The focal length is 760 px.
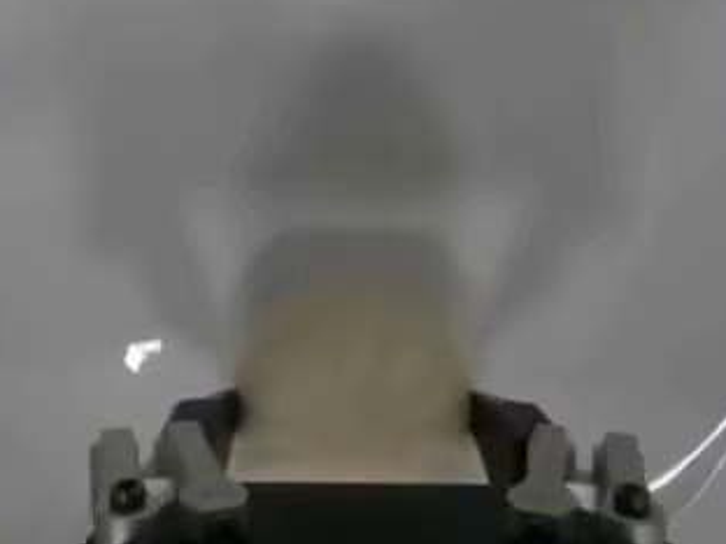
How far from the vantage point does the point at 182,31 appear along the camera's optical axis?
0.229 metres

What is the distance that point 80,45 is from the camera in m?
0.224

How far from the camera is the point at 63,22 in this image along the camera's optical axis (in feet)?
0.728

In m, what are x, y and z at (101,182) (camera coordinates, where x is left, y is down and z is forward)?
(0.081, -0.028, 0.231)

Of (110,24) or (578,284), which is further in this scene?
(578,284)

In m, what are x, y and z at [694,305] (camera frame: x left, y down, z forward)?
(-0.110, 0.011, 0.262)

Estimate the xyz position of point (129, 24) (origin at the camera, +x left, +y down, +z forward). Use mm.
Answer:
(72, -76, 226)

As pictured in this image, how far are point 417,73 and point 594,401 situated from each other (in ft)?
0.411

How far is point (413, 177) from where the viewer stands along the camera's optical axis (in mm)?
245

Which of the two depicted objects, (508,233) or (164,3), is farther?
(508,233)

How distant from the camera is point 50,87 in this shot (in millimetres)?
224

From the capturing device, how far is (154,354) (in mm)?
241

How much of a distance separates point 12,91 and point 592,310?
0.198 m

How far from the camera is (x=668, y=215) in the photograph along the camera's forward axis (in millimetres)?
257

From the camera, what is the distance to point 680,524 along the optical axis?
276 millimetres

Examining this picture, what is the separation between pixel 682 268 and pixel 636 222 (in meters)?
0.022

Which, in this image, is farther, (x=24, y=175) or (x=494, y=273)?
(x=494, y=273)

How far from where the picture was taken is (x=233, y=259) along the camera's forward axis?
0.787ft

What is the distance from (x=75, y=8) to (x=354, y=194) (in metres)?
0.103

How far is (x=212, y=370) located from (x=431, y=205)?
89 mm

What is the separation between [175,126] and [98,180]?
0.029 meters
